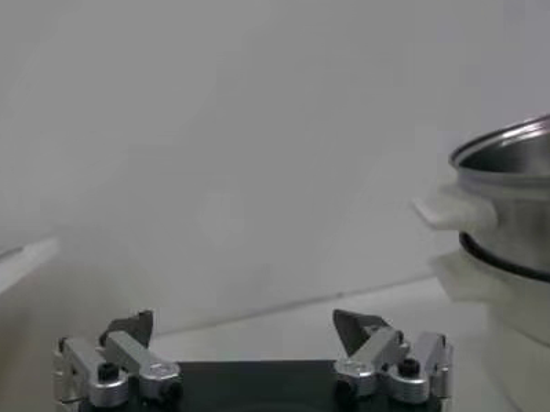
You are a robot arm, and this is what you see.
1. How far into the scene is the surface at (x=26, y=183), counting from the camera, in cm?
The z-distance from the camera to the surface at (x=26, y=183) is 66.6 cm.
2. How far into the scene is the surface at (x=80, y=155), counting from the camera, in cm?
The z-distance from the camera to the surface at (x=80, y=155) is 66.0 cm.
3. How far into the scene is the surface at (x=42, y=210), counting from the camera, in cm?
The z-distance from the camera to the surface at (x=42, y=210) is 67.5 cm.
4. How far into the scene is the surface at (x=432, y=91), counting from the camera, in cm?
The z-distance from the camera to the surface at (x=432, y=91) is 65.7 cm.
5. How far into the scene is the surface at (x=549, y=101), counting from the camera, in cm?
The z-distance from the camera to the surface at (x=549, y=101) is 66.0 cm.
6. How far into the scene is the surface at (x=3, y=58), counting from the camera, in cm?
The z-distance from the camera to the surface at (x=3, y=58) is 63.0 cm.
